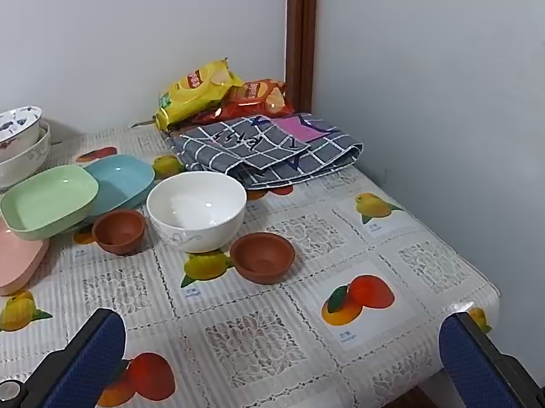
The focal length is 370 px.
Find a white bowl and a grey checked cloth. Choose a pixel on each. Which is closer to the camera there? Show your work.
White bowl: at (196, 211), depth ~ 48.6 cm
Grey checked cloth: at (290, 157), depth ~ 58.5 cm
Compare the depths: 48.6 < 58.5
Closer to the camera: white bowl
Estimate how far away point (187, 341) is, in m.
0.34
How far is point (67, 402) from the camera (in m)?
0.07
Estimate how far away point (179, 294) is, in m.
0.39
